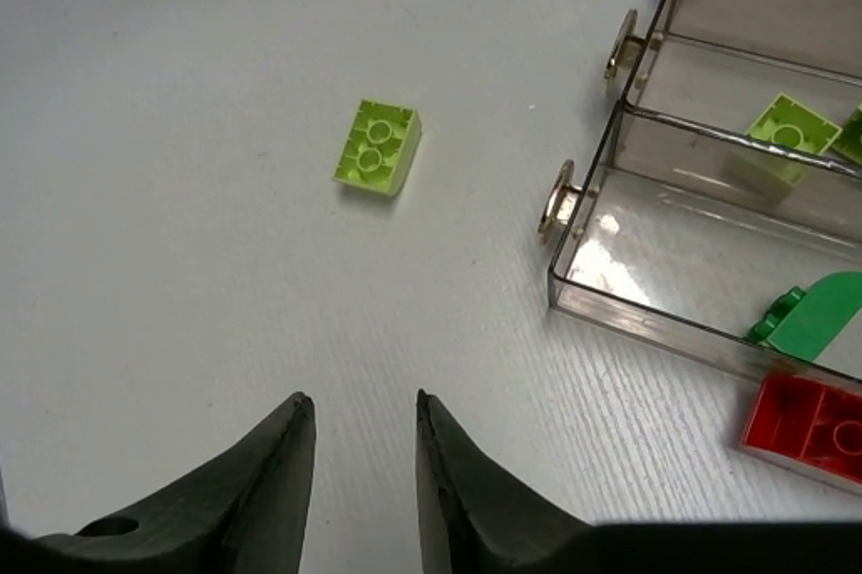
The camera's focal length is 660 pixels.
Operator: which way should the gripper go, right or left, to give the loose red brick at [836, 435] more room?
a) left b) right
Robot: a
Operator: Which direction, right or left, would a robot push the lone pale yellow-green brick at [380, 146] to get it to the loose red brick at [836, 435]?
a) right b) left
Robot: a
Operator: If the robot picked up the loose red brick at [836, 435], which way would it have to carry it in the image to reach the lone pale yellow-green brick at [380, 146], down or up?
a) up b) down
Robot: a
